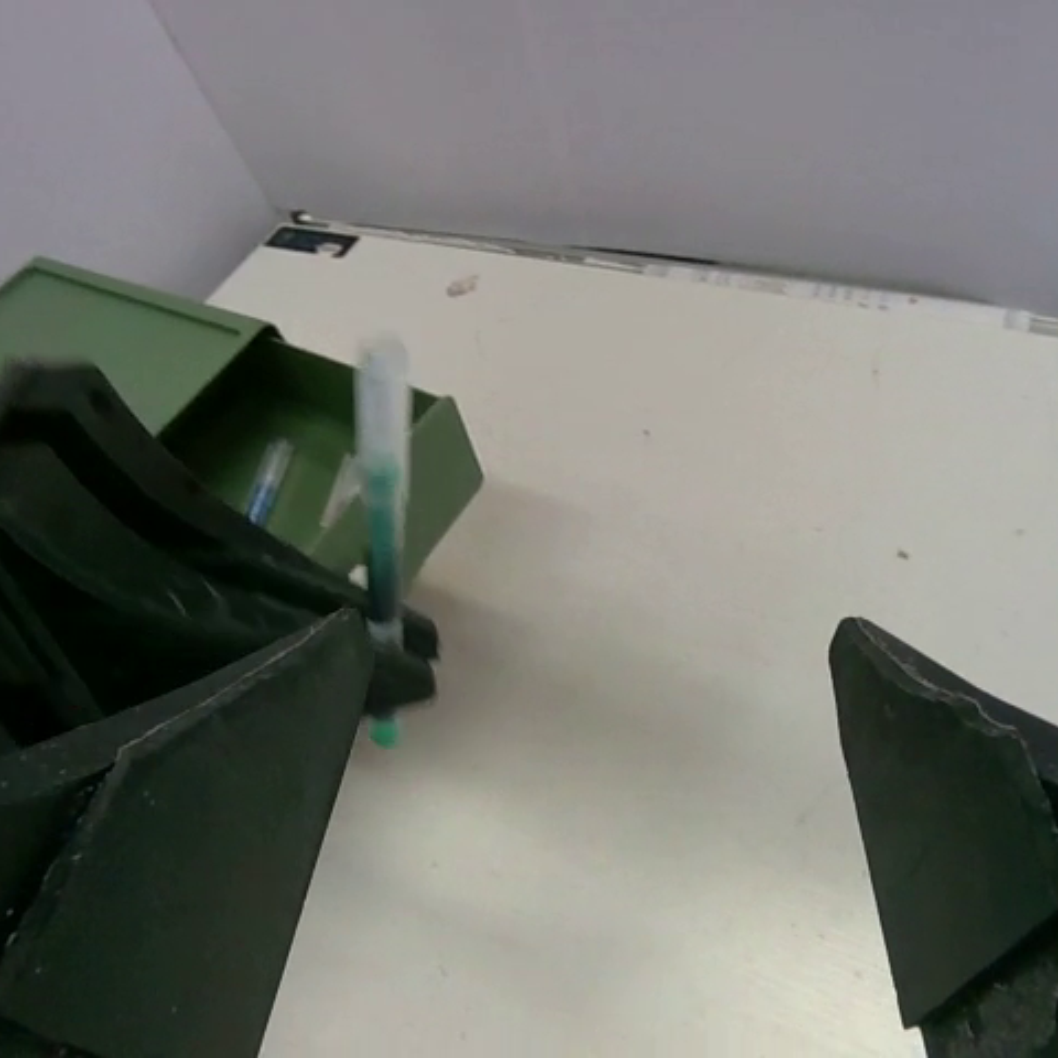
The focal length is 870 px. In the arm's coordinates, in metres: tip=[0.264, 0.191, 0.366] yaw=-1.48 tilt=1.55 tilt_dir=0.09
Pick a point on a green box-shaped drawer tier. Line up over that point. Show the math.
Green box-shaped drawer tier: pixel (208, 375)
Spot straight below the gripper: (762, 1004)
Offset right in the picture ≈ -0.229 m
Offset up in the picture ≈ 0.241 m
Picture right, in the arm's axes = (cos(yaw), sin(yaw)) = (cos(-1.48), sin(-1.48)) = (0.091, -0.996)
Picture up, in the arm's axes = (-sin(yaw), cos(yaw)) = (0.996, 0.091)
Move = offset right · picture right + offset up · picture up = -0.229 · (0.091, -0.996) + 0.241 · (0.996, 0.091) = (0.219, 0.250) m
New position = tip + move = (0.264, 0.191) + (0.219, 0.250) = (0.483, 0.441) m
Length of the move = √(0.219² + 0.250²) = 0.332 m
Lined up to begin with (within 0.02 m)? 0.332 ≥ 0.02, so no
